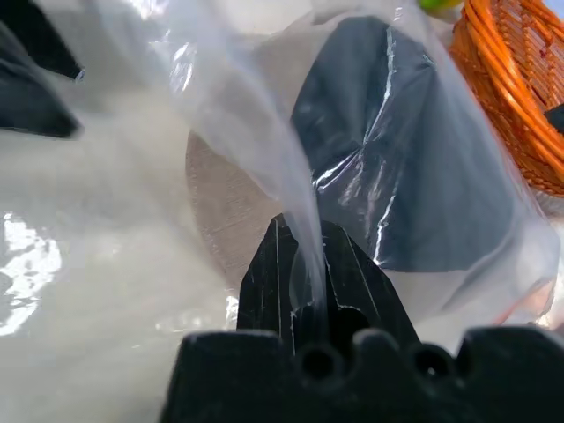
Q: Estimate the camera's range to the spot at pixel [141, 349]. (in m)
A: Approximately 0.144 metres.
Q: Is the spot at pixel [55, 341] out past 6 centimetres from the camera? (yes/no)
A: yes
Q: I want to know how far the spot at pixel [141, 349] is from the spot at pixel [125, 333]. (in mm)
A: About 9 millimetres, straight-line.
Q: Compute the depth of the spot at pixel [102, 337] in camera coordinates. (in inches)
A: Close to 5.5 inches.
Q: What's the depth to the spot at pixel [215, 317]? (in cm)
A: 16.3 centimetres from the camera.
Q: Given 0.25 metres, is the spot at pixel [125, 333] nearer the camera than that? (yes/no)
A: yes
